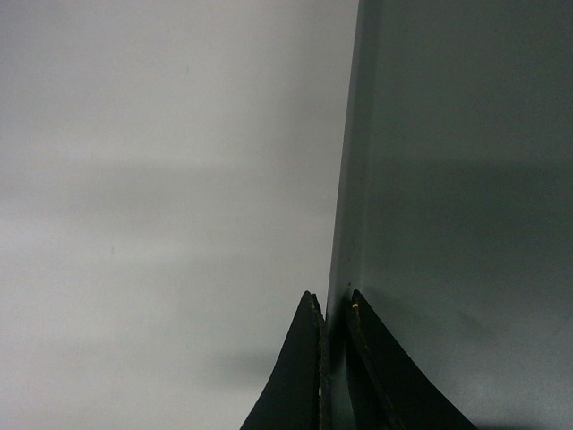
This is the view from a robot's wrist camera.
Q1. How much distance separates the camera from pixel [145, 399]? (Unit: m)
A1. About 0.174 m

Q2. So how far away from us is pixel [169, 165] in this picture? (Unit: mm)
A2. About 200 mm

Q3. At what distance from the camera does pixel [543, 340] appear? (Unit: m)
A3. About 0.100 m

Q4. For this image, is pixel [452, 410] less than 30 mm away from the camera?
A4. No

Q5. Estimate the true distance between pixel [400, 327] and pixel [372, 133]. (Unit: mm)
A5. About 62 mm

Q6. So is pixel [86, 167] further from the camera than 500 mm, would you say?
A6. No

